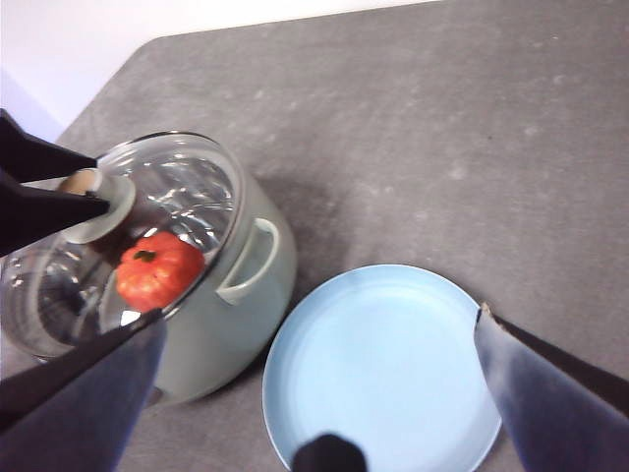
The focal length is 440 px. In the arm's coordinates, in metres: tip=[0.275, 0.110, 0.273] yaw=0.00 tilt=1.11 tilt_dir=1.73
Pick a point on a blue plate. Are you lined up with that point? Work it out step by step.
Blue plate: pixel (383, 369)
Going straight down, the gripper lands: below the picture
Gap right in the picture: about -0.021 m
Gap up in the picture: about 0.096 m
Picture right, in the arm's axes = (cos(yaw), sin(yaw)) = (cos(0.00), sin(0.00)) = (1.000, 0.000)
Picture up, in the arm's axes = (-sin(yaw), cos(yaw)) = (0.000, 1.000)
Move = gap right * picture right + gap up * picture up = -0.021 * (1.000, 0.000) + 0.096 * (0.000, 1.000) = (-0.021, 0.096) m
New position = tip + move = (0.275, 0.110) + (-0.021, 0.096) = (0.254, 0.206) m
Distance to move = sqrt((-0.021)^2 + 0.096^2) = 0.098 m
Lined up (within 0.02 m)? 0.098 >= 0.02, so no
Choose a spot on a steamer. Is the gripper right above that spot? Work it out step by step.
Steamer: pixel (231, 319)
Going straight down, the gripper lands: below the picture
Gap right in the picture: about -0.129 m
Gap up in the picture: about 0.117 m
Picture right, in the arm's axes = (cos(yaw), sin(yaw)) = (cos(0.00), sin(0.00)) = (1.000, 0.000)
Picture up, in the arm's axes = (-sin(yaw), cos(yaw)) = (0.000, 1.000)
Move = gap right * picture right + gap up * picture up = -0.129 * (1.000, 0.000) + 0.117 * (0.000, 1.000) = (-0.129, 0.117) m
New position = tip + move = (0.275, 0.110) + (-0.129, 0.117) = (0.146, 0.227) m
Distance to move = sqrt((-0.129)^2 + 0.117^2) = 0.174 m
Lined up (within 0.02 m)? 0.174 >= 0.02, so no
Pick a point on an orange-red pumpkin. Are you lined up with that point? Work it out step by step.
Orange-red pumpkin: pixel (158, 270)
Going straight down, the gripper lands: below the picture
Gap right in the picture: about -0.199 m
Gap up in the picture: about 0.168 m
Picture right, in the arm's axes = (cos(yaw), sin(yaw)) = (cos(0.00), sin(0.00)) = (1.000, 0.000)
Picture up, in the arm's axes = (-sin(yaw), cos(yaw)) = (0.000, 1.000)
Move = gap right * picture right + gap up * picture up = -0.199 * (1.000, 0.000) + 0.168 * (0.000, 1.000) = (-0.199, 0.168) m
New position = tip + move = (0.275, 0.110) + (-0.199, 0.168) = (0.076, 0.278) m
Distance to move = sqrt((-0.199)^2 + 0.168^2) = 0.260 m
Lined up (within 0.02 m)? 0.260 >= 0.02, so no
